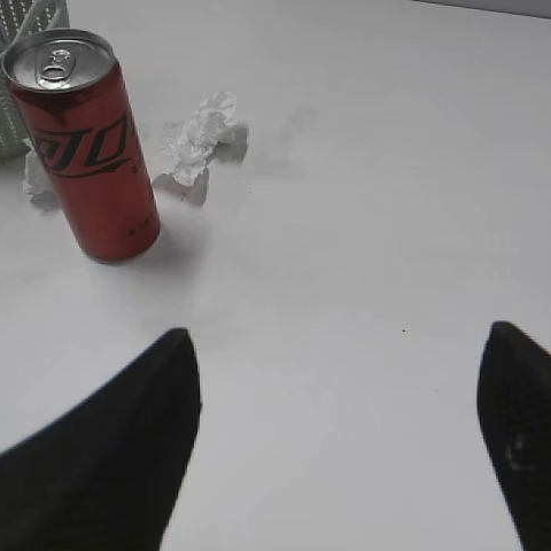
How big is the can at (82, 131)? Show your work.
Real size ≈ 14.2 cm
Opposite edges: (49, 31), (125, 258)
Size in the image = √((125 − 49)² + (258 − 31)²) = 239 px
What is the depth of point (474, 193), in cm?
44.7
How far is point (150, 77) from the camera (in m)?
0.50
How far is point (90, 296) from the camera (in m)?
0.36
